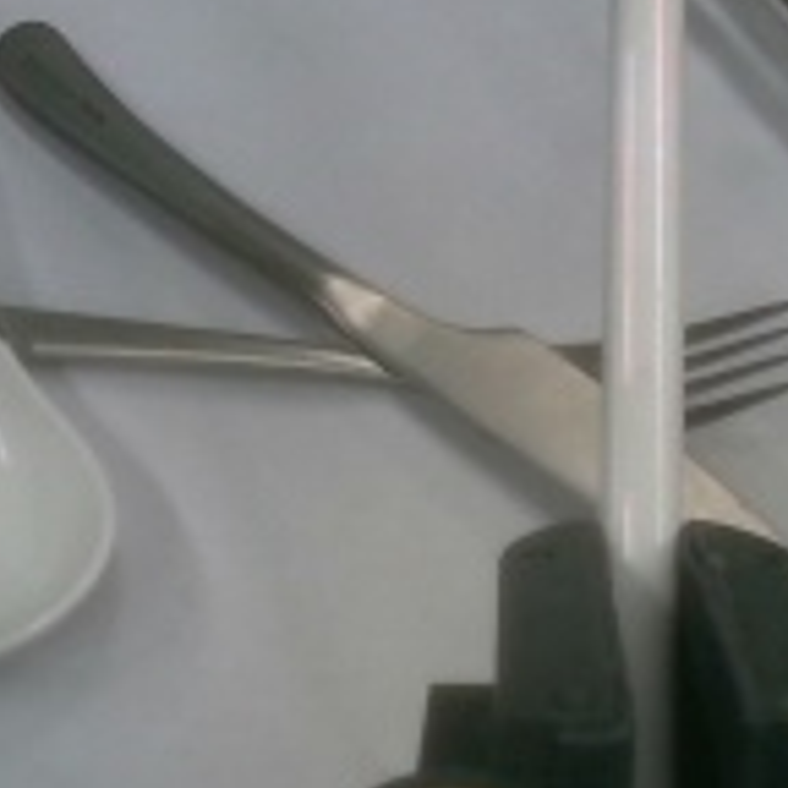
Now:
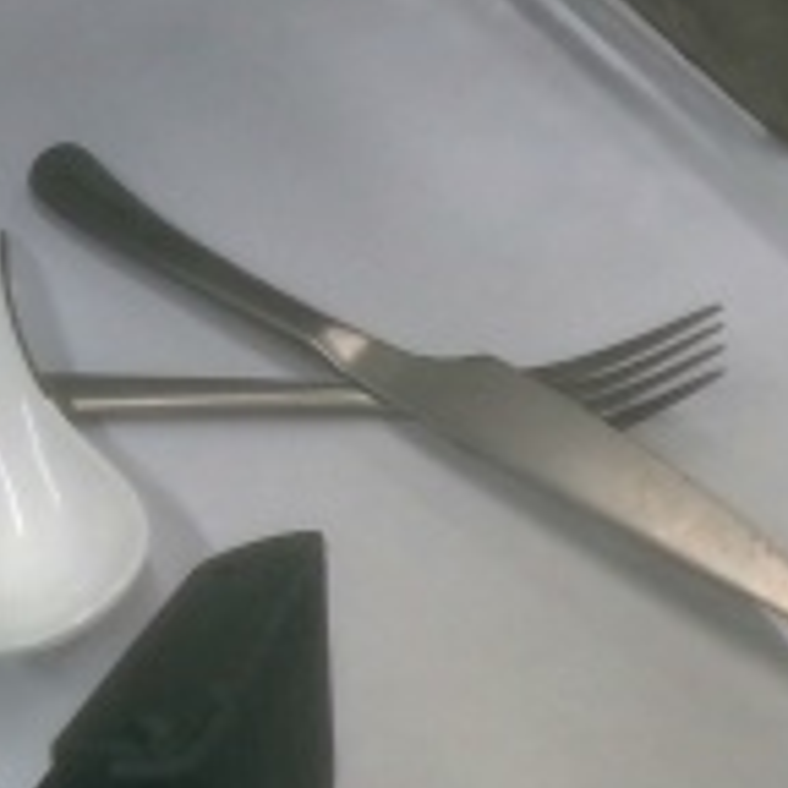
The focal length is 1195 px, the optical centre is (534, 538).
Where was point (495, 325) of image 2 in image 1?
[523, 284]
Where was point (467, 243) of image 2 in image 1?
[498, 184]
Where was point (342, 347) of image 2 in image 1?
[350, 305]
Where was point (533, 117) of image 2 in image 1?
[580, 35]
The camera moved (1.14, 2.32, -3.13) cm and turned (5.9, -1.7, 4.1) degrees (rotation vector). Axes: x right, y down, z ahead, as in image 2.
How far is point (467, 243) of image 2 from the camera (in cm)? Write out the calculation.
Same point in image 1: (498, 184)
Lens distortion: small
With the camera's turn undone = (498, 184) rotated by (-5.9, 1.7, -4.1) degrees = (514, 317)
Parallax in y = 317 − 243 = 74 px
Pixels from centre = 317 − 538 = -221 px
Depth = (focal length × move down − pixels from centre × move ahead) ÷ parallax = (1195 × 2.32 − (-221) × (-3.13)) ÷ 74 = (2772.4 − 691.73) ÷ 74 = 2080.67 ÷ 74 = 28.1 cm
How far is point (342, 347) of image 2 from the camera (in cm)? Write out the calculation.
Same point in image 1: (350, 305)
Lens distortion: small
With the camera's turn undone = (350, 305) rotated by (-5.9, 1.7, -4.1) degrees = (377, 443)
Parallax in y = 443 − 347 = 96 px
Pixels from centre = 443 − 538 = -95 px
Depth = (focal length × move down − pixels from centre × move ahead) ÷ parallax = (1195 × 2.32 − (-95) × (-3.13)) ÷ 96 = (2772.4 − 297.35) ÷ 96 = 2475.05 ÷ 96 = 25.8 cm
